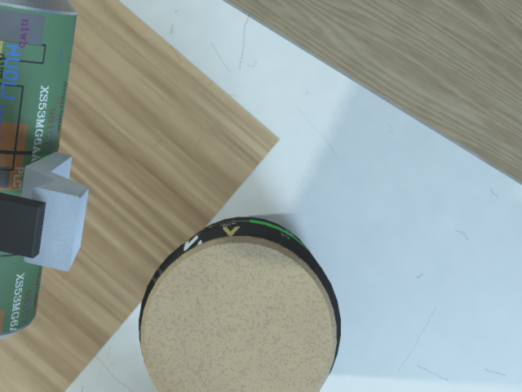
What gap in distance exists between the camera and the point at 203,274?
32.6 centimetres

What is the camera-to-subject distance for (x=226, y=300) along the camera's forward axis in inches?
12.83

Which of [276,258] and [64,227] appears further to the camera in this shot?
[276,258]

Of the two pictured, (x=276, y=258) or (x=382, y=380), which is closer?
(x=276, y=258)

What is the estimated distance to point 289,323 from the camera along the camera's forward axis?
326 millimetres

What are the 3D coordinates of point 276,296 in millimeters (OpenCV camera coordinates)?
(6, 41, 326)

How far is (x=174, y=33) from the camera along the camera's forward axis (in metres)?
0.456

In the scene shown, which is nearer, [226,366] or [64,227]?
[64,227]

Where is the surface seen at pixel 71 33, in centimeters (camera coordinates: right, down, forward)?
(-7.1, -6.1, 30.2)

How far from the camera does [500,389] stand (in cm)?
45.9

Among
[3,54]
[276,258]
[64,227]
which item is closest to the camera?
[64,227]

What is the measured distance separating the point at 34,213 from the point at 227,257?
0.100 m

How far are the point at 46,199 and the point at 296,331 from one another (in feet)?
0.405

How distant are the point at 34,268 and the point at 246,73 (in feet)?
0.615

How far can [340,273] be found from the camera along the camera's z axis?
1.503 feet

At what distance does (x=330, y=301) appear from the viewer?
0.343m

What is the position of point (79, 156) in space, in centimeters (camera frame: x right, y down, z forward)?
(-10.3, -2.2, 45.7)

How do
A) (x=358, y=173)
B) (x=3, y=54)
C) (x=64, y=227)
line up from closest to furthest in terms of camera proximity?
(x=64, y=227) → (x=3, y=54) → (x=358, y=173)

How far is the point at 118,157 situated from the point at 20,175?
160 mm

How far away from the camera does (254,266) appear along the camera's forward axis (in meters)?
0.326

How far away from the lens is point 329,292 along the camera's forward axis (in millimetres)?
344

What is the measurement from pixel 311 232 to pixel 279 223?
19mm
